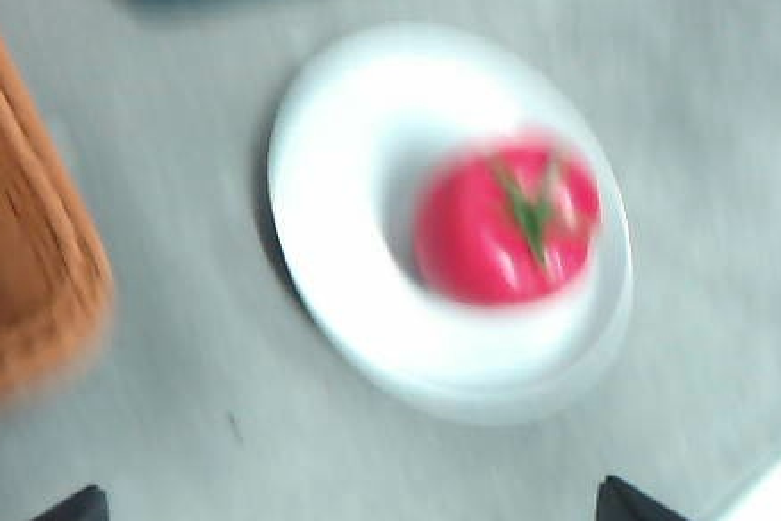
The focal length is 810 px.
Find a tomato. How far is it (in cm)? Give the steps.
Pixel: (507, 220)
Endpoints: (416, 220), (598, 220)
Span in the image = 598 − 416 = 182 px
True span ≈ 7.9 cm
Distance from the camera = focal length × true span / span in the image = 810 × 7.9 / 182 = 35.2 cm
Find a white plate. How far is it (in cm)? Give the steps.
Pixel: (396, 95)
Endpoints: (357, 34), (545, 410)
Span in the image = √((545 − 357)² + (410 − 34)²) = 420 px
True span ≈ 20.6 cm
Distance from the camera = focal length × true span / span in the image = 810 × 20.6 / 420 = 39.7 cm
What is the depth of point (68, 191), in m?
0.258
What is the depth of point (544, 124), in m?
0.416
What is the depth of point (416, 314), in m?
0.365
